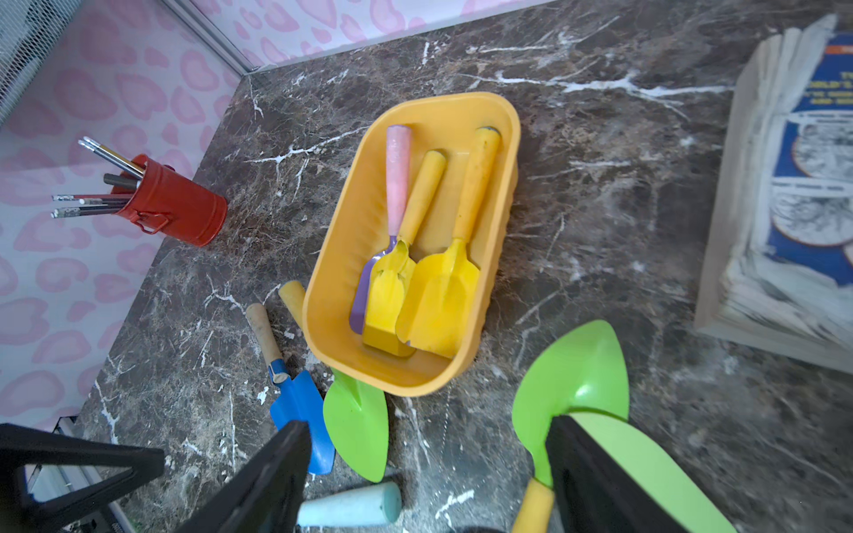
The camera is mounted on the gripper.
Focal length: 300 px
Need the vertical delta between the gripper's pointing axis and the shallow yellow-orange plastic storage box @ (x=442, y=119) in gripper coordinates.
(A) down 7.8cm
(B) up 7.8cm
B
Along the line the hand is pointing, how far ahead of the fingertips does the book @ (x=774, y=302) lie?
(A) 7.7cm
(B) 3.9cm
A
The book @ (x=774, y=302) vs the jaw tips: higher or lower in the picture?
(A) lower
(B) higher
B
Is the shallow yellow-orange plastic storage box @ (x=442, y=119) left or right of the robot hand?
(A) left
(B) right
B
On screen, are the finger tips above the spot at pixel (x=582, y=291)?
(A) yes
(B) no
B
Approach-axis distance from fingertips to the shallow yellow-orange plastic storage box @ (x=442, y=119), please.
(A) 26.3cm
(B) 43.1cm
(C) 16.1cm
A
